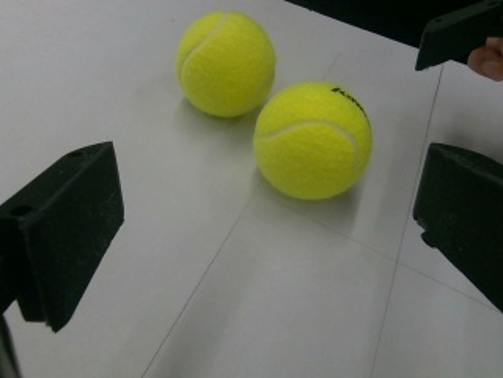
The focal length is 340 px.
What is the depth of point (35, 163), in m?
0.202
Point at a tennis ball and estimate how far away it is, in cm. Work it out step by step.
Location: (225, 59)
Edges: (176, 63), (274, 63)
Apparent span = 274 − 176 = 98 px
Real span ≈ 6.0 cm
Distance from the camera = focal length × real span / apparent span = 340 × 6.0 / 98 = 20.8 cm
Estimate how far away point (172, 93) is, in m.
0.256
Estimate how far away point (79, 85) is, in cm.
24.6
